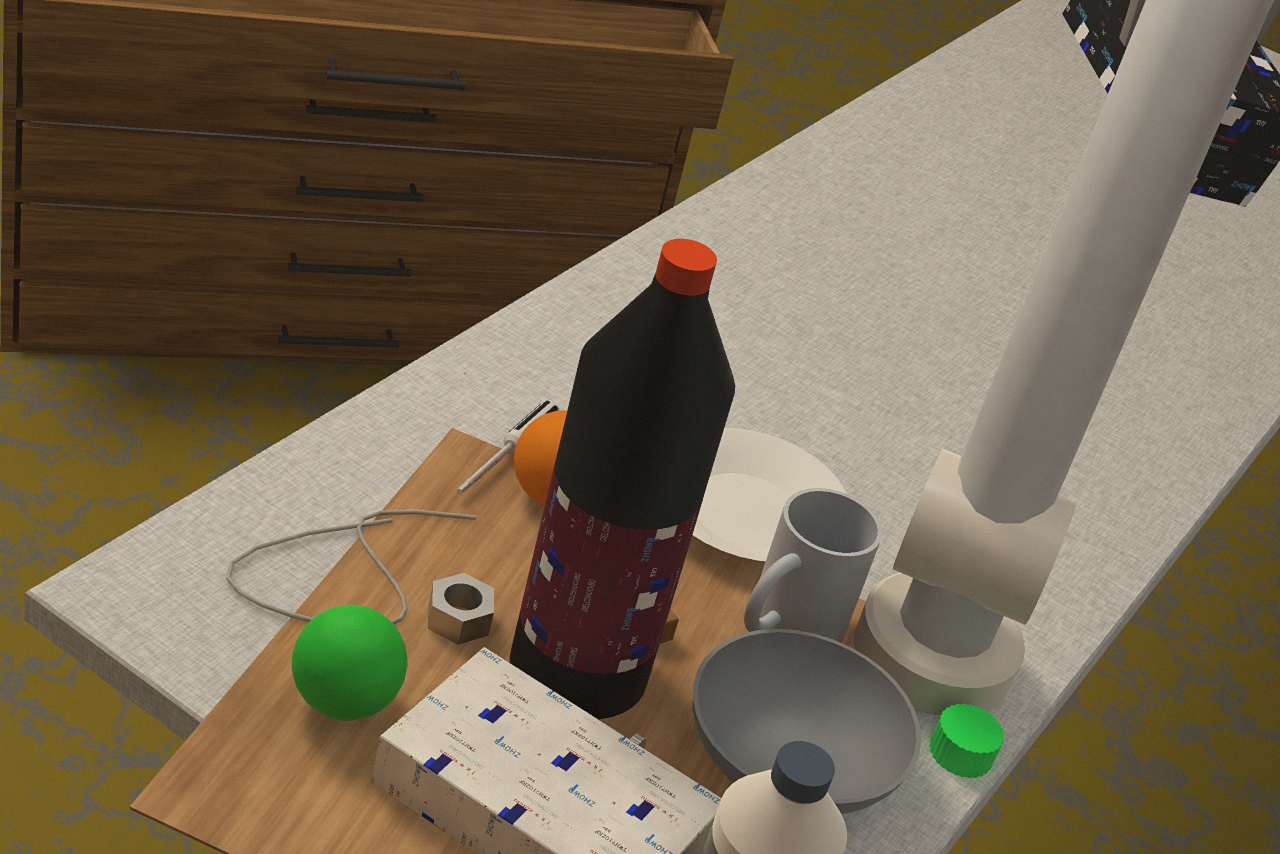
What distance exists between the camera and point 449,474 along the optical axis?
4.333ft

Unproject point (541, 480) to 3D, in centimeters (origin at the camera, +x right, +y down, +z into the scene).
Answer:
(-6.6, 3.6, 127.9)

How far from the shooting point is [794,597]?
4.018 ft

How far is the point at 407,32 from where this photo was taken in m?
2.288

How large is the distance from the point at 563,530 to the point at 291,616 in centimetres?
19.9

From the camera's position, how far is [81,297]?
2573 millimetres

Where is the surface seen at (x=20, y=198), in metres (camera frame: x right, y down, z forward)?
(-0.797, -0.294, 2.473)

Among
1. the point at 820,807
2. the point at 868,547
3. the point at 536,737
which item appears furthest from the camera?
the point at 868,547

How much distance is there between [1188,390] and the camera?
1612 millimetres

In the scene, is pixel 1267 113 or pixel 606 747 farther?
pixel 1267 113

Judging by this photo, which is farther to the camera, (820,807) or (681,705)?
(681,705)

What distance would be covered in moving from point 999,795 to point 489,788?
141.6cm

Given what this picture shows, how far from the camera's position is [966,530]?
1170 mm

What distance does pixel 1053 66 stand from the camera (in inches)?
81.65

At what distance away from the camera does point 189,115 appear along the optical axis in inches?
95.96

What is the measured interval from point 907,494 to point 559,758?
1.425ft

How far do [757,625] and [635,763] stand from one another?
6.18 inches
